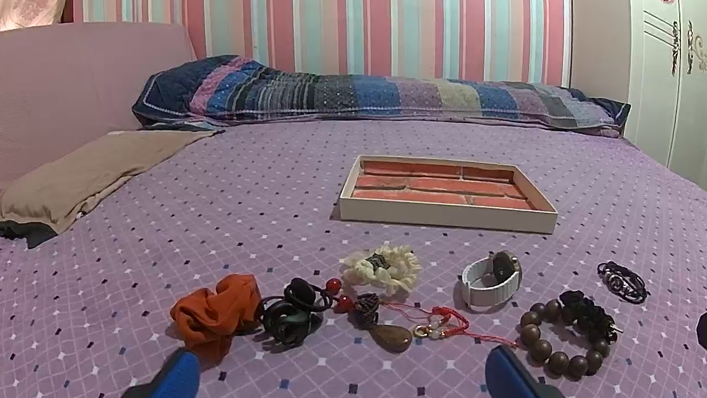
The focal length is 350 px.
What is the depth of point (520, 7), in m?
1.441
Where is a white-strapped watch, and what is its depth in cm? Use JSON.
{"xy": [479, 294], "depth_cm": 31.3}
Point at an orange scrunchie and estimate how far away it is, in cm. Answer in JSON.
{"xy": [205, 317], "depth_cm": 24.4}
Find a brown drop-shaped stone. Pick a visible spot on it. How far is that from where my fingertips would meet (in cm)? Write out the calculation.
Where the fingertips would meet: pixel (339, 336), depth ≈ 13.1 cm
Brown drop-shaped stone: pixel (391, 338), depth ≈ 28.4 cm
Forward = object depth − fingertip depth = 28.4 − 13.1 = 15.3 cm
Right of the fingertips ≈ 4.3 cm
Down from the fingertips ≈ 4.3 cm
Straight-line distance = √(forward² + right² + down²) = √(15.3² + 4.3² + 4.3²) = 16.5 cm
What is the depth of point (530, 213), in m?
0.449
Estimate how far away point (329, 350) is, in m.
0.284
